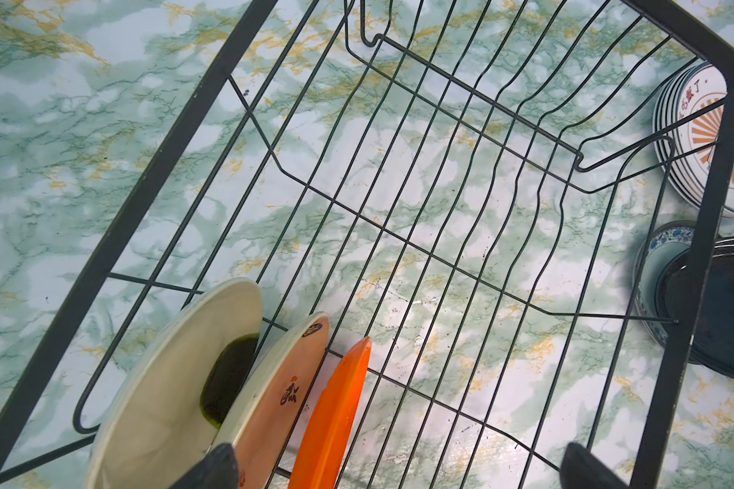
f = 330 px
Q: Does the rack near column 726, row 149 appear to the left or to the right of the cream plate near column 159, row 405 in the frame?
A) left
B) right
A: B
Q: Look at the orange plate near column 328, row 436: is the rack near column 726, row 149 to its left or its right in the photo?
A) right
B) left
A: A
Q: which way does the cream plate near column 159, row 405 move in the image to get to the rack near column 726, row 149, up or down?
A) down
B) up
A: B
